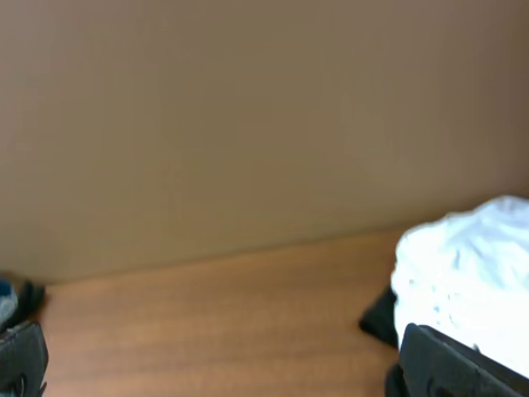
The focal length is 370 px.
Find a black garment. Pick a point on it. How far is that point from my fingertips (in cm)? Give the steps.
Where the fingertips would meet: pixel (231, 341), depth ≈ 9.5 cm
Black garment: pixel (376, 324), depth ≈ 43.5 cm
Forward = object depth − fingertip depth = 43.5 − 9.5 = 34.0 cm
Right of the fingertips ≈ 17.1 cm
Down from the fingertips ≈ 10.5 cm
Straight-line distance = √(forward² + right² + down²) = √(34.0² + 17.1² + 10.5²) = 39.5 cm
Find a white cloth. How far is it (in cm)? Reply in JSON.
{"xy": [495, 282], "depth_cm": 44.6}
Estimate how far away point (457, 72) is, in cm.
48.9
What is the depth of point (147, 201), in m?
0.621
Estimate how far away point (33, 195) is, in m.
0.629
